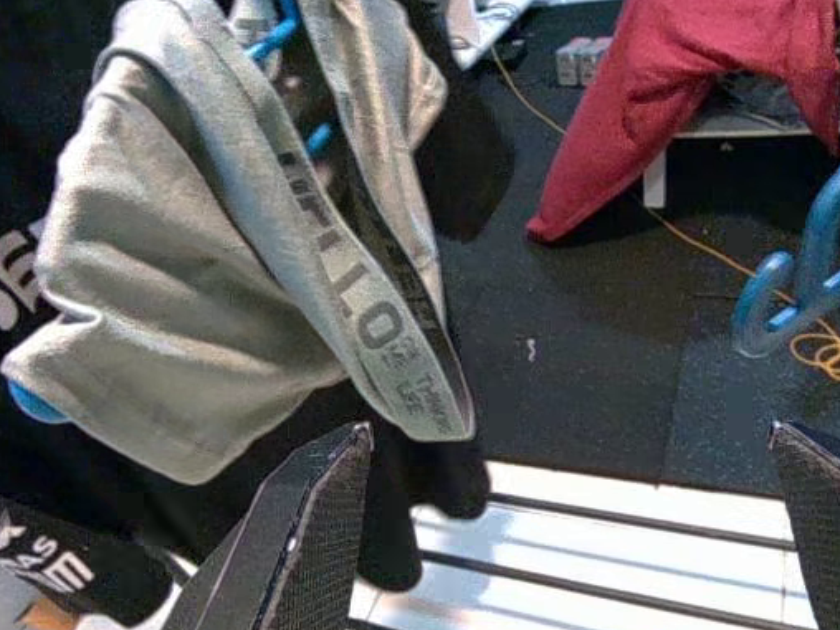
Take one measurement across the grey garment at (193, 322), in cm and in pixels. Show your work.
Physical span ~ 12.5 cm
Endpoints: (84, 429), (323, 196)
Span in pixels = sqrt((323 - 84)**2 + (429 - 196)**2) = 334 px
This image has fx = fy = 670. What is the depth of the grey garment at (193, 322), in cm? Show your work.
Depth = focal length * physical span / span in pixels = 670 * 12.5 / 334 = 25.1 cm
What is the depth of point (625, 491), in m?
0.982
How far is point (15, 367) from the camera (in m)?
0.225
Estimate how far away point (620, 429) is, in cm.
106.5
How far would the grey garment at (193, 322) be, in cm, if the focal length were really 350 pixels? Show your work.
Depth = focal length * physical span / span in pixels = 350 * 12.5 / 334 = 13.1 cm
